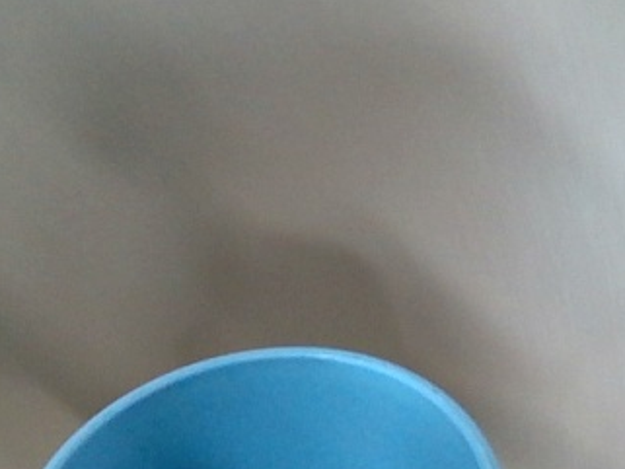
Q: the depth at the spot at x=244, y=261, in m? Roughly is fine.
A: 0.19 m.
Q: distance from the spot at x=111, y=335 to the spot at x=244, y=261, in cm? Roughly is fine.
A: 4 cm.
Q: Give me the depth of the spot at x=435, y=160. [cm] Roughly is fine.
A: 18 cm.
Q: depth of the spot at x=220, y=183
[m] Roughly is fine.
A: 0.19 m.
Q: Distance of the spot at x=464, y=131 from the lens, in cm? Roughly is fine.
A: 18 cm.
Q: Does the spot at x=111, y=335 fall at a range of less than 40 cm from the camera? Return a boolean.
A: True
